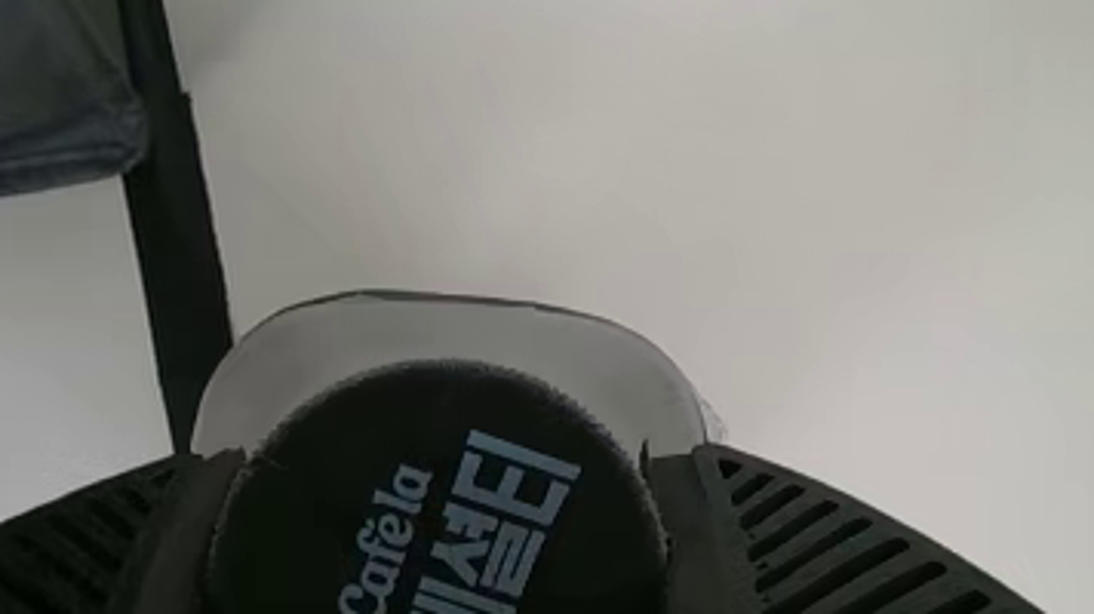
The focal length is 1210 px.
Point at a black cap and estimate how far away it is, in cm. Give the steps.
Pixel: (434, 572)
Edges: (210, 590), (662, 590)
Apparent size = 662 − 210 = 452 px
Real size ≈ 3.6 cm
Distance = focal length × real size / apparent size = 1210 × 3.6 / 452 = 9.6 cm
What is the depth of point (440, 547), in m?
0.095
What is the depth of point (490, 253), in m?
0.300
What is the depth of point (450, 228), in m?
0.300
